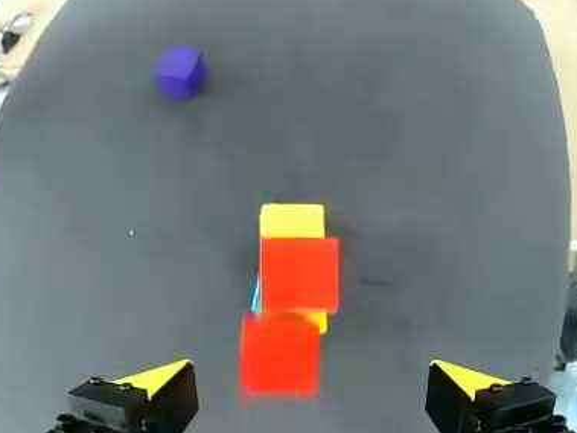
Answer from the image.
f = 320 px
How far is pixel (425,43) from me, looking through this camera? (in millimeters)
295 millimeters
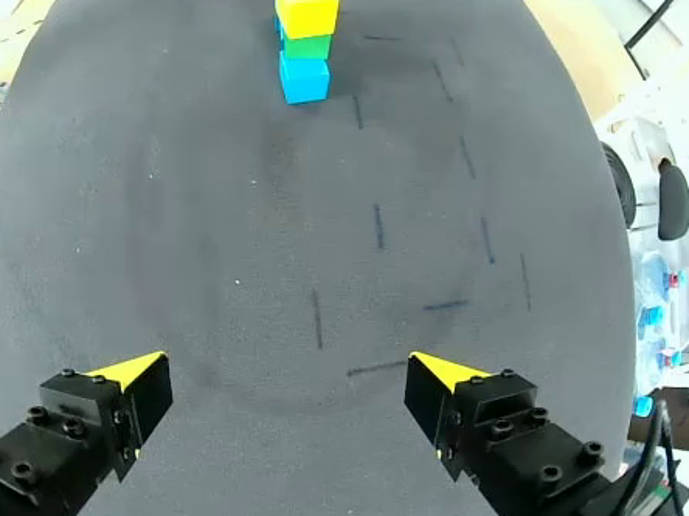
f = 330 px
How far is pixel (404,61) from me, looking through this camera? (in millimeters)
246 millimeters
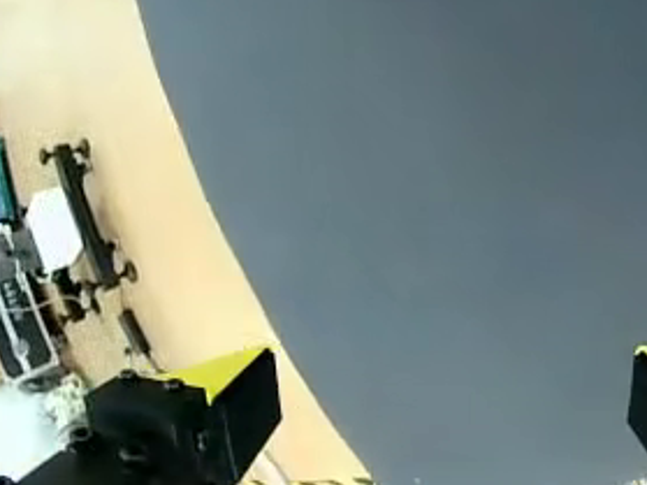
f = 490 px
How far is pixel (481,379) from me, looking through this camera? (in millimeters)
292 millimeters
